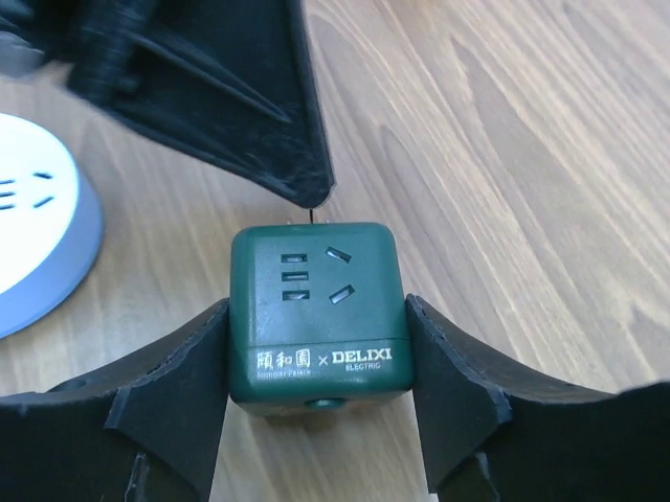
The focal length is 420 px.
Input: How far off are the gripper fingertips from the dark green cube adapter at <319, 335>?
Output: approx. 2.7 centimetres
